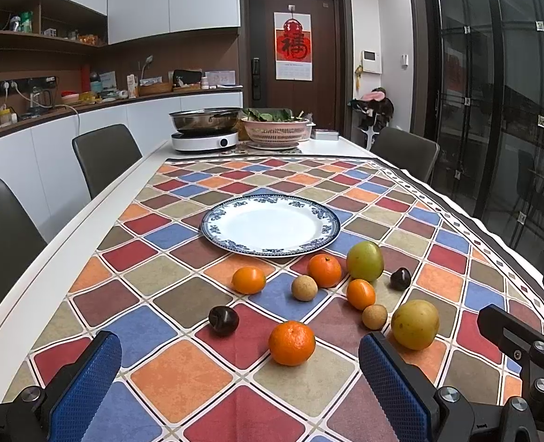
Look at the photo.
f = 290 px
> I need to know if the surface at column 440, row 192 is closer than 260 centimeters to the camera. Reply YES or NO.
YES
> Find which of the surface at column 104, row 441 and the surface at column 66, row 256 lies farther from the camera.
the surface at column 66, row 256
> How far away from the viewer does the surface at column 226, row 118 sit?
94.1 centimeters
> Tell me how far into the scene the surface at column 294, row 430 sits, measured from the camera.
17.2 centimeters
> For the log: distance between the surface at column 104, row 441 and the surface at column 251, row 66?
267.7 centimeters
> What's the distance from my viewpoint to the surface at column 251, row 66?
232.3 centimeters
